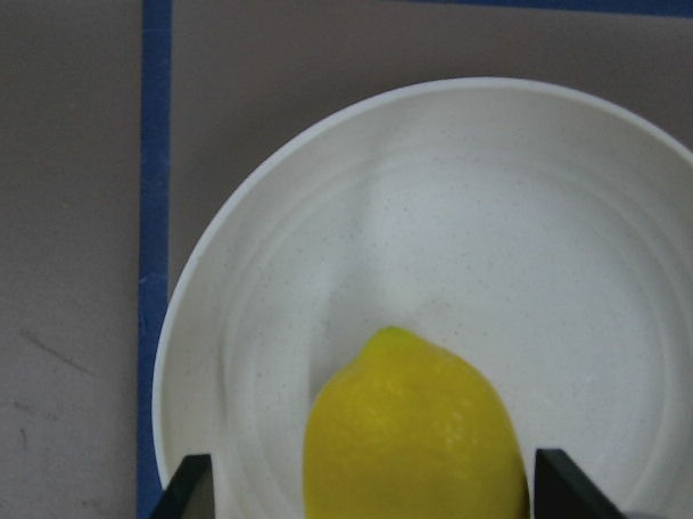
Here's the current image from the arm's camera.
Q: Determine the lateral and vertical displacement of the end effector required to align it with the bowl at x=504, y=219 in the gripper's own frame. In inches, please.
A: right by 1.8, up by 2.9
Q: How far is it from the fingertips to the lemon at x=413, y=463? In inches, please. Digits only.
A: 1.4
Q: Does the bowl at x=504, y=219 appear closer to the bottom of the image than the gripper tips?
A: no
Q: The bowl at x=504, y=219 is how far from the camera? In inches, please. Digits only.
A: 7.1
